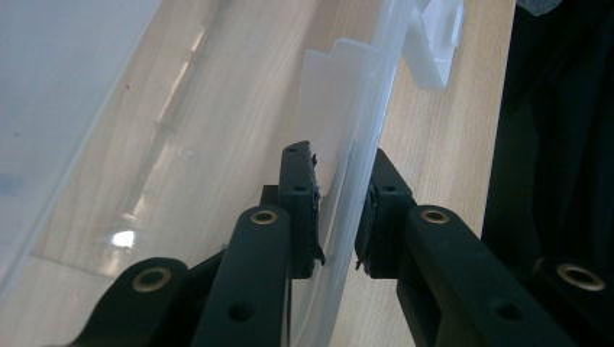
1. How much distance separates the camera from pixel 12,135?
The camera is 16.5 centimetres from pixel 12,135.
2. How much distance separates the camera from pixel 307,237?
The camera is 7.0 centimetres from pixel 307,237.
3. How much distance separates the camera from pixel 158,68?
The camera is 18.0 centimetres from pixel 158,68.
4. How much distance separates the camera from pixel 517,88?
The camera is 23.4 centimetres from pixel 517,88.
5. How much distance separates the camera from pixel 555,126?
The camera is 20.7 centimetres from pixel 555,126.
